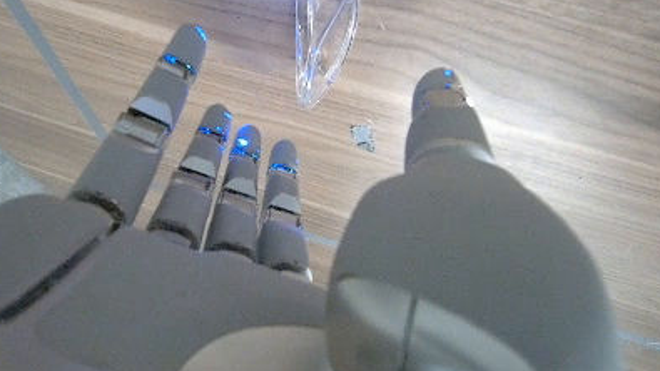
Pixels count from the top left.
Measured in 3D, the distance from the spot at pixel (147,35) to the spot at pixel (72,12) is 6 centimetres.
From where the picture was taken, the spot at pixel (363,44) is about 21 centimetres away.
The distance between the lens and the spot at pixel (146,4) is 22 centimetres.
